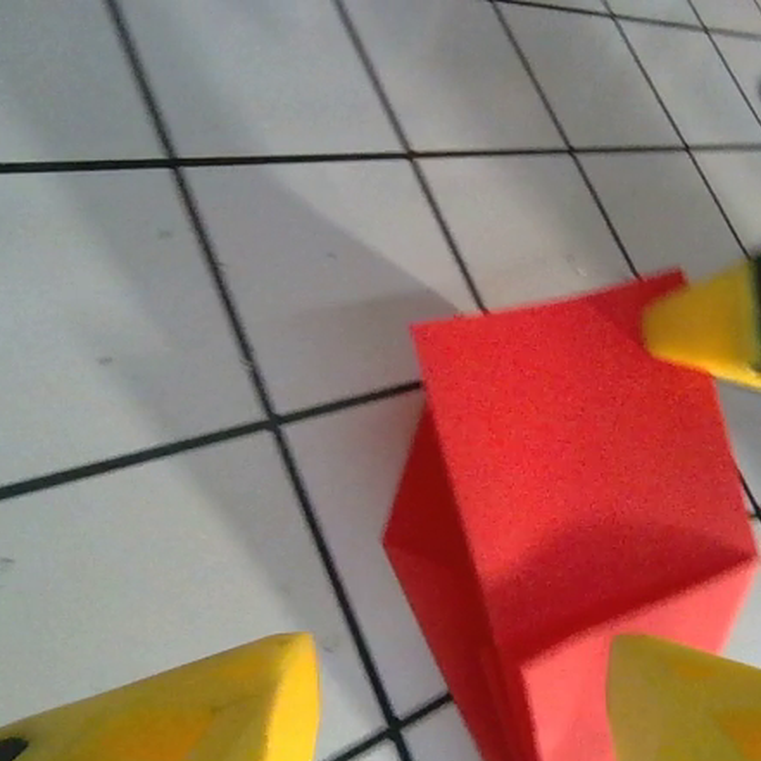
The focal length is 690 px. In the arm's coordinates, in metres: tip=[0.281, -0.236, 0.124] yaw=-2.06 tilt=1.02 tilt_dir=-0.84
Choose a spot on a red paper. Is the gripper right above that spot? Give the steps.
Red paper: at (570, 513)
Going straight down, the gripper lands at: (253, 710)
Error right in the picture ≈ 0.079 m
Error up in the picture ≈ 0.056 m
Picture right, in the arm's axes = (cos(yaw), sin(yaw)) = (cos(-2.06), sin(-2.06)) = (-0.470, -0.883)
Picture up, in the arm's axes = (-sin(yaw), cos(yaw)) = (0.883, -0.470)
Move = error right · picture right + error up · picture up = 0.079 · (-0.470, -0.883) + 0.056 · (0.883, -0.470) = (0.012, -0.096) m
New position = tip + move = (0.281, -0.236) + (0.012, -0.096) = (0.293, -0.332) m
Length of the move = √(0.012² + (-0.096)²) = 0.097 m
Lined up (within 0.02 m)? 0.097 ≥ 0.02, so no
